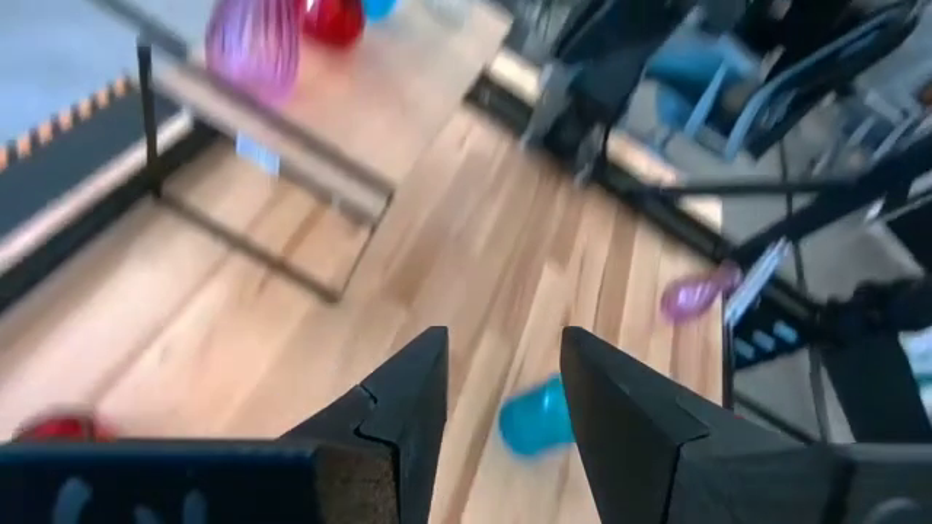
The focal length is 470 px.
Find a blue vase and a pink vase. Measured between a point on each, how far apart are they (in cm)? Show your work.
Blue vase: pixel (535, 427), depth ≈ 44.5 cm
Pink vase: pixel (254, 29), depth ≈ 33.9 cm
Gap in the image plane ≈ 39.0 cm
Depth gap = 44.5 − 33.9 = 10.6 cm
Total distance = √(gap in the image plane² + depth gap²) = √(39.0² + 10.6²) = 40.4 cm
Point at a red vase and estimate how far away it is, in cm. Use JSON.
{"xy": [335, 24], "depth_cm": 42.2}
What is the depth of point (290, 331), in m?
0.449
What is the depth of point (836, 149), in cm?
333.4
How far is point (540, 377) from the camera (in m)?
0.549
